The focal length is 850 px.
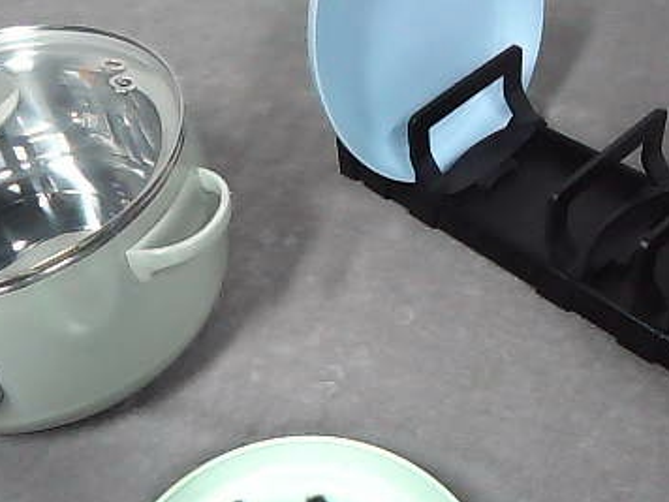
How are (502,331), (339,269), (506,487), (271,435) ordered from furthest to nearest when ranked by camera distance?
1. (339,269)
2. (502,331)
3. (271,435)
4. (506,487)

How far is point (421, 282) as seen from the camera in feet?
1.86

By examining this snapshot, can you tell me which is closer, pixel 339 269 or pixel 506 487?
pixel 506 487

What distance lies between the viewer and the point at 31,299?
42.1 centimetres

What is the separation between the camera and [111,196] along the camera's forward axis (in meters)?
0.58

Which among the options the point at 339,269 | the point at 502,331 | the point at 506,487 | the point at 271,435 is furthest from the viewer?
the point at 339,269

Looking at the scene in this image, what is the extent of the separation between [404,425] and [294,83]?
35.5cm

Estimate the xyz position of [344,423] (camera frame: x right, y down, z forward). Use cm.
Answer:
(0.6, 10.2, 49.6)

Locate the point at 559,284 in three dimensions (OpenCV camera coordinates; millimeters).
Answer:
(137, 21, 534)

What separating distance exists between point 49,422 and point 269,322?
0.15 metres

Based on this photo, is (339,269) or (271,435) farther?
(339,269)

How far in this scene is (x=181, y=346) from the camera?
0.51 meters

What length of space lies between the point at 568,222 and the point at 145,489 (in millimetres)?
316

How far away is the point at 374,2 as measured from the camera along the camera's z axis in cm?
57.4

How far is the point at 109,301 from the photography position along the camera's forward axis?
44.7 centimetres

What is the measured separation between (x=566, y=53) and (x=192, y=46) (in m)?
0.33

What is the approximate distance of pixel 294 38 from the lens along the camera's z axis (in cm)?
78.7

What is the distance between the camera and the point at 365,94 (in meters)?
0.58

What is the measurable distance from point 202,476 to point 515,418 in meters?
0.18

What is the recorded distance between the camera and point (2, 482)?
0.49 m

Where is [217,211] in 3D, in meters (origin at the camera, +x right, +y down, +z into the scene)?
(-0.063, -0.021, 0.454)

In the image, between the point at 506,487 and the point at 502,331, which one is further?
the point at 502,331

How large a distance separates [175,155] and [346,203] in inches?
7.20
